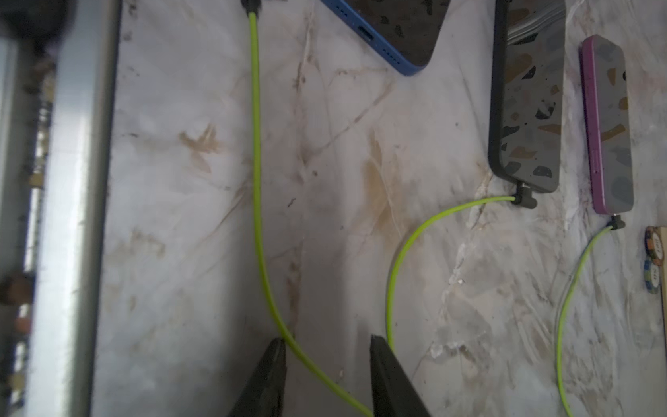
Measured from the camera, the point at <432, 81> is 145 mm away.
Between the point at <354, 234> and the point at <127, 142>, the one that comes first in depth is the point at <127, 142>.
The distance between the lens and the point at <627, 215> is 273 mm.
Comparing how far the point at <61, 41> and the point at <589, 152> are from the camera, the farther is the point at <589, 152>.
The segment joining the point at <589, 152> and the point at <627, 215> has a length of 95 mm.
